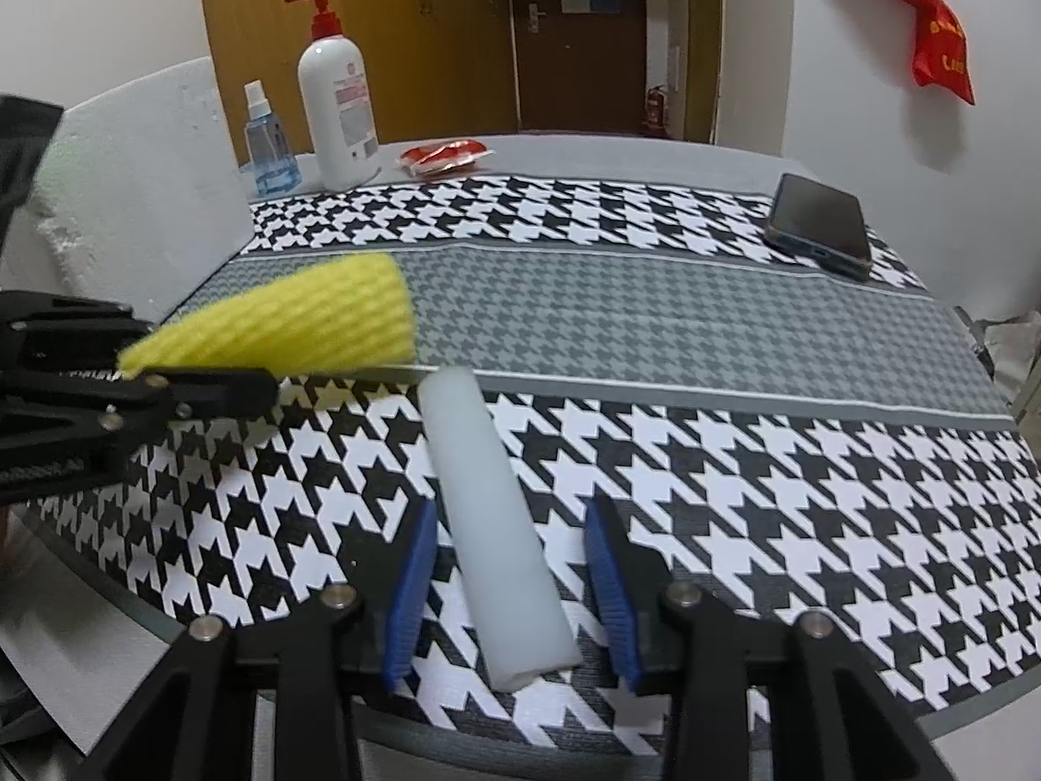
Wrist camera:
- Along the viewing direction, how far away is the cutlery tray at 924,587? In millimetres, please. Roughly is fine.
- No cutlery tray in view, so I can't say.
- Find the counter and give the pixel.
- 659,329
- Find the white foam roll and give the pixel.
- 494,517
